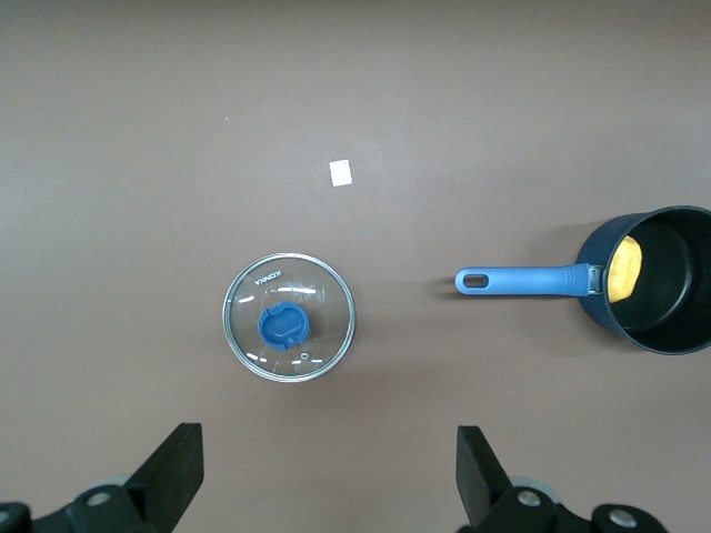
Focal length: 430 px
If you measured straight from the surface at (568, 108) to the surface at (598, 291) with a ruler, what would you get?
0.238 m
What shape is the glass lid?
Round
What is the Euclidean distance between the small white tag @ (340, 171) and the surface at (334, 512)?
0.461 m
Estimate how far from the lens the spot @ (627, 269) is.
0.517 m
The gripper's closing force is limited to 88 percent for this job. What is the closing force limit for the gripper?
88 percent
Distance from the spot @ (627, 269) to the lid @ (289, 315)?
0.411 m
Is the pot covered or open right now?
The pot is open, with nothing covering it.
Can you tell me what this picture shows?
A plain greyish surface holds a clear lid with a blue knob, a small white square and a dark blue pot with a yellow item inside, with two black gripper parts at the bottom edge.
